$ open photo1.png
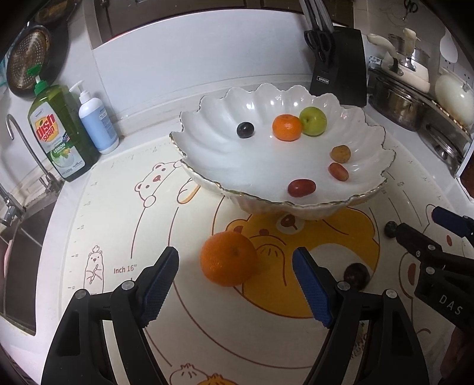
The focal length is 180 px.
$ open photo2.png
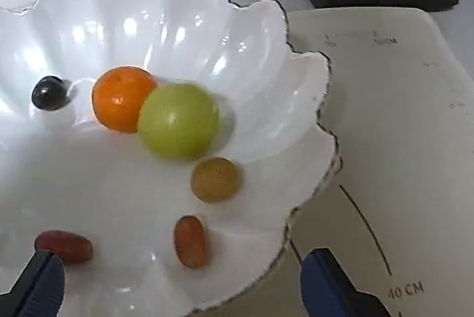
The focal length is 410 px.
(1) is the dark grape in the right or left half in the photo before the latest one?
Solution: right
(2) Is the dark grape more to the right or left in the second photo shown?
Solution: left
